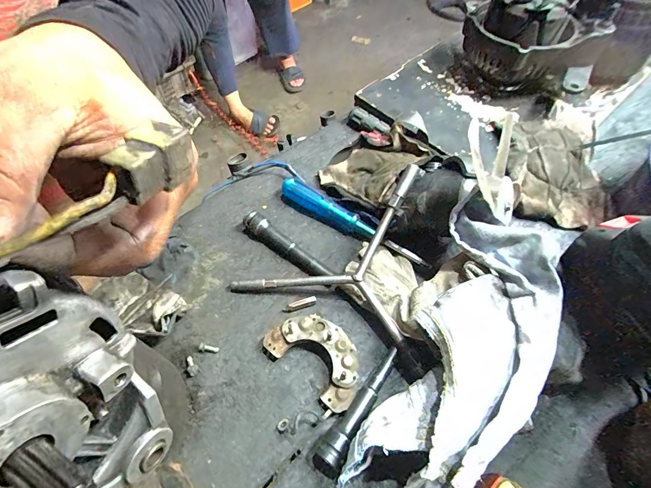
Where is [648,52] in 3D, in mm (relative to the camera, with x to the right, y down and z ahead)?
(413, -245, 454)

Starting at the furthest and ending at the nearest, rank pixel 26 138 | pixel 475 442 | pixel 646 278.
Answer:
pixel 646 278
pixel 475 442
pixel 26 138

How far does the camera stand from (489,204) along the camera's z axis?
312 millimetres

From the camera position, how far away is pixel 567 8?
0.434m

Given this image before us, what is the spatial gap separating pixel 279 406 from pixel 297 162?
1.010 ft

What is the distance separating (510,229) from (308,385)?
0.230 m

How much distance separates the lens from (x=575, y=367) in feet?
0.960

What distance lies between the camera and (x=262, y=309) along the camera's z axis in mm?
368

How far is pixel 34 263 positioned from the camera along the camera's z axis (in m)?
0.127

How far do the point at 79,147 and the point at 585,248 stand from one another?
37.4 centimetres

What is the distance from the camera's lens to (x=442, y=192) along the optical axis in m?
0.351

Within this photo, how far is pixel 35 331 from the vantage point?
0.426 ft

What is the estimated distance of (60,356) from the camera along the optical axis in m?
0.143

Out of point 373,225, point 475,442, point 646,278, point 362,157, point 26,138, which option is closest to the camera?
point 26,138

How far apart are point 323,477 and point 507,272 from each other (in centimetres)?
23.4

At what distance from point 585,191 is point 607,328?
0.644 ft

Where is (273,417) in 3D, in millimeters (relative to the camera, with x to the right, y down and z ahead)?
(-46, 151, 311)

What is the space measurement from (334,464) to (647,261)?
0.937 ft

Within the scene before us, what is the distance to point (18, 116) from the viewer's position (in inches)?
4.83

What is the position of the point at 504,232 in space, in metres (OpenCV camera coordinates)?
(0.161, -0.011, 0.320)

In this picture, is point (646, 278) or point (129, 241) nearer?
point (129, 241)

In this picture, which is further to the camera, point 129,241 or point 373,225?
point 373,225

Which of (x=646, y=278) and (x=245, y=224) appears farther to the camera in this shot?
(x=245, y=224)
